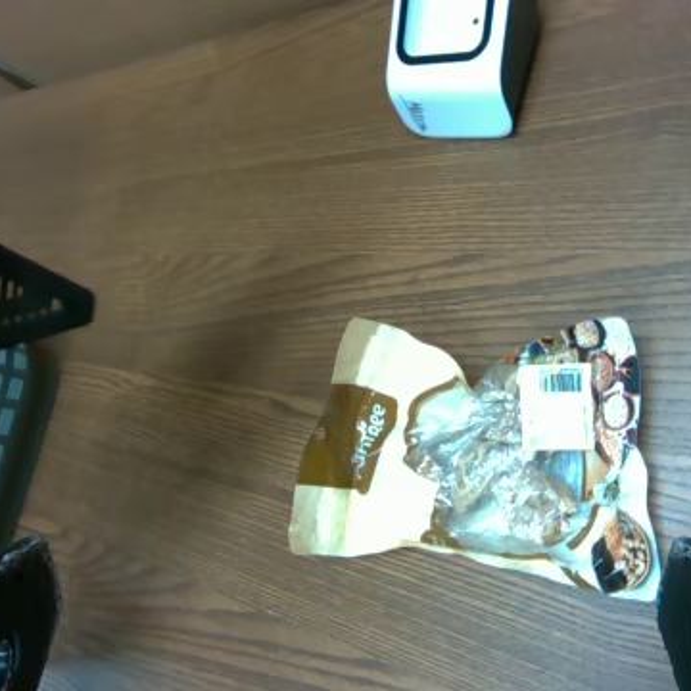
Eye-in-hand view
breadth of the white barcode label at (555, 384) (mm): 40
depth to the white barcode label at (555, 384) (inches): 14.2
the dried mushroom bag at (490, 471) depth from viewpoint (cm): 37.0
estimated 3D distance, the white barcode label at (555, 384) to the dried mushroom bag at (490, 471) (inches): 2.5
